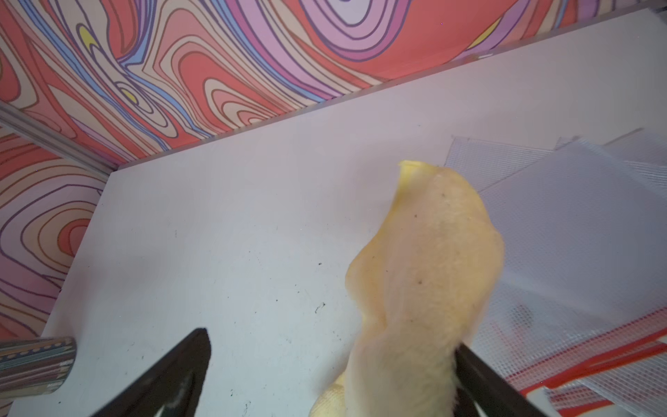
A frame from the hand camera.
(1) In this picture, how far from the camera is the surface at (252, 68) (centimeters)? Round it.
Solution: 45cm
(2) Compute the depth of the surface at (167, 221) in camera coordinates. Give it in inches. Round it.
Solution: 19in
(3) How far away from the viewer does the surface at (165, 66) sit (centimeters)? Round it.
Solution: 45cm
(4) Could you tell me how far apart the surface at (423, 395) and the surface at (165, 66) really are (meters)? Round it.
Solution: 0.59m
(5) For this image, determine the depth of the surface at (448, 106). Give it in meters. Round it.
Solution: 0.39m
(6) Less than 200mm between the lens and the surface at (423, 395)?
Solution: yes
